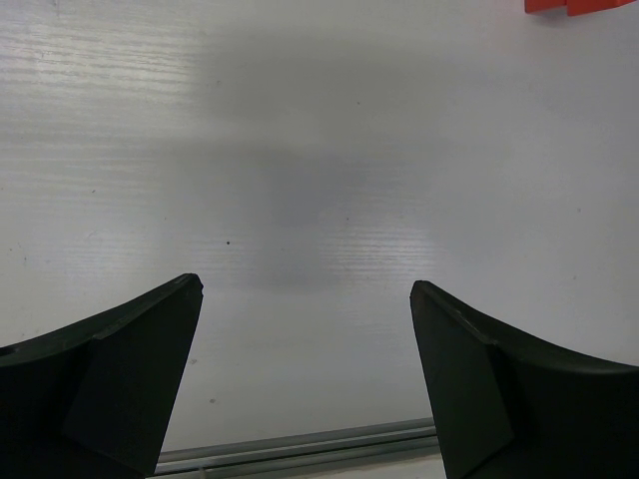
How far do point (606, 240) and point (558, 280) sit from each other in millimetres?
49

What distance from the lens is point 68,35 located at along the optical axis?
0.18 m

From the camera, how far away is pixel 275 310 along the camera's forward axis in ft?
0.87

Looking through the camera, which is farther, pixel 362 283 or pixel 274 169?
pixel 362 283

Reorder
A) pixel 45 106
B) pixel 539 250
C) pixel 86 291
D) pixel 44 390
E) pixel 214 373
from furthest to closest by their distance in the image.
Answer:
pixel 539 250 > pixel 214 373 > pixel 86 291 > pixel 45 106 > pixel 44 390

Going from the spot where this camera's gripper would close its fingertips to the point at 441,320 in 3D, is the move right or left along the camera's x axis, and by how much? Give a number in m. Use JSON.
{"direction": "right", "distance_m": 0.041}

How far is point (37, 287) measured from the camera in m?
0.22

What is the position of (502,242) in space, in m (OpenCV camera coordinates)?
(0.136, 0.000, 0.290)

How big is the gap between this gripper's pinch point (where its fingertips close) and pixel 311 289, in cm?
11.8

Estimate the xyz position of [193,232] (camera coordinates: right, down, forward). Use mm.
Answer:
(-75, -7, 232)

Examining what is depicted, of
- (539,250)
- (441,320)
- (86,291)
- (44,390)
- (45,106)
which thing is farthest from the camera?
(539,250)

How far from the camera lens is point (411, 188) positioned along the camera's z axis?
0.839 ft

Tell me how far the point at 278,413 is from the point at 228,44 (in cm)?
25.5

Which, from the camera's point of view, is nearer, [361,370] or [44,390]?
[44,390]

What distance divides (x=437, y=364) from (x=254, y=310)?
16.6 centimetres

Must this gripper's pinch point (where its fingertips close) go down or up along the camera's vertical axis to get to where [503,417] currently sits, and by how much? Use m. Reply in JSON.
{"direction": "down", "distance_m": 0.017}

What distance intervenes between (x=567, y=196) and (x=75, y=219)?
328mm

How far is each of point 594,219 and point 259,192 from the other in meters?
0.26

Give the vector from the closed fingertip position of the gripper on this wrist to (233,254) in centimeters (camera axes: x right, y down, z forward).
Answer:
(-4.8, -0.9, 9.4)

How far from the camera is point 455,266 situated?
0.29m

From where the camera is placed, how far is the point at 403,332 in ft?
0.98

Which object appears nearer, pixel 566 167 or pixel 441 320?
pixel 441 320

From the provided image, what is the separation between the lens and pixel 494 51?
0.23m

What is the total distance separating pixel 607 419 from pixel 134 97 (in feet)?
0.73

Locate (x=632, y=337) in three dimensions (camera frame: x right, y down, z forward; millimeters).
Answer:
(298, 90, 370)

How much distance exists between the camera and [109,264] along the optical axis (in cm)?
22.7

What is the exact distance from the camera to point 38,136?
19.5 cm
